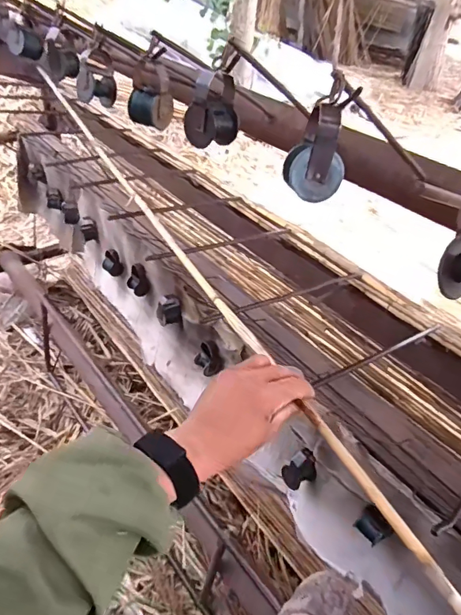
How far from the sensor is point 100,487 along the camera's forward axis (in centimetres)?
29.7

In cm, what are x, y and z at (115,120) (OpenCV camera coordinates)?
(-33.7, -54.6, 129.7)

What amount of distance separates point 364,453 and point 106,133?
1019mm

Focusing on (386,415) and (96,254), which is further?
(96,254)

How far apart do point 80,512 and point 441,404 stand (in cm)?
70.9

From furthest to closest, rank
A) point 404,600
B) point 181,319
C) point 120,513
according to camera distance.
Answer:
point 181,319 → point 404,600 → point 120,513

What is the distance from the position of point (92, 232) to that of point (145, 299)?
0.34m

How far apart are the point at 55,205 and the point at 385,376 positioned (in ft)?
4.18

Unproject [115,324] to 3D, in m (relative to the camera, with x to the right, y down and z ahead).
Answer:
(-0.465, 0.070, 1.758)

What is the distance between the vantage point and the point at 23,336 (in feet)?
5.75

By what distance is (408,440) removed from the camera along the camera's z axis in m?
0.61

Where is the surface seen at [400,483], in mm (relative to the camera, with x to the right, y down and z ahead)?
(238, 247, 608)

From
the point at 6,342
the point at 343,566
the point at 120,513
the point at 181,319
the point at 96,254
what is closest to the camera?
the point at 120,513

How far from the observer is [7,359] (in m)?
1.61

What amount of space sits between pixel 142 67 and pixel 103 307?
1328 mm

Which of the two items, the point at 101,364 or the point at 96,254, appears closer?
the point at 96,254

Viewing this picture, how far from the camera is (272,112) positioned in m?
0.78

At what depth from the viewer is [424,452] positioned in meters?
0.60

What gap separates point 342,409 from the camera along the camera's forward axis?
0.68 metres

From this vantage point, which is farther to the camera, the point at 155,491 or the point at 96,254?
the point at 96,254

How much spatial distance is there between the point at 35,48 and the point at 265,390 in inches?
35.25

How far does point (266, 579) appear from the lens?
110.1 cm

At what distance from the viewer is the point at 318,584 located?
0.78m
